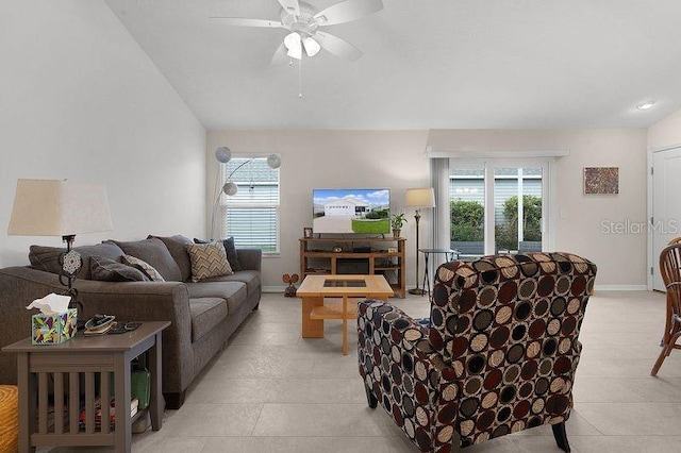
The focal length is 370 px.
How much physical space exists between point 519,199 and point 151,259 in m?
5.01

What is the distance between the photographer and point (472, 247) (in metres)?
5.60

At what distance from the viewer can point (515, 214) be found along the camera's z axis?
5566 mm

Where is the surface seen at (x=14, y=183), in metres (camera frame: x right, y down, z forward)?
(-1.91, -0.25, 2.15)

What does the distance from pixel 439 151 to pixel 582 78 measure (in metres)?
1.86

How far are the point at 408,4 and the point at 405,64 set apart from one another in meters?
0.83

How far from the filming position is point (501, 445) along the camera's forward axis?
171 centimetres

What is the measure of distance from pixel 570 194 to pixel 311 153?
386 cm

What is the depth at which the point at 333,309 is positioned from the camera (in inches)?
128

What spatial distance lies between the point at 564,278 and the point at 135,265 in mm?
2514

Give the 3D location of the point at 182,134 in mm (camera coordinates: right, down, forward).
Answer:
(-1947, -1134, 4527)

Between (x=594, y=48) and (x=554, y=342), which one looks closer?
(x=554, y=342)

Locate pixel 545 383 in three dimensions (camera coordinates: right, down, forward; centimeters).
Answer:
(86, 66, 154)

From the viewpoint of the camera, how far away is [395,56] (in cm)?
380

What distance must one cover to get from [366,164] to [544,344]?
164 inches

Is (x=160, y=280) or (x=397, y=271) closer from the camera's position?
(x=160, y=280)

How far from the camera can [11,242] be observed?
2.14 metres

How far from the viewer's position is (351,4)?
7.82ft

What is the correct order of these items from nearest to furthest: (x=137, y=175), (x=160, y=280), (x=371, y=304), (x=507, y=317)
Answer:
(x=507, y=317), (x=371, y=304), (x=160, y=280), (x=137, y=175)

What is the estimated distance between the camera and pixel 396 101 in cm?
463

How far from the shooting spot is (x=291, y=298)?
16.4 ft

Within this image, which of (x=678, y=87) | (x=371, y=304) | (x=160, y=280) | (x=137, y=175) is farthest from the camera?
(x=678, y=87)

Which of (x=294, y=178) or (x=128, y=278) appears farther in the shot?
(x=294, y=178)
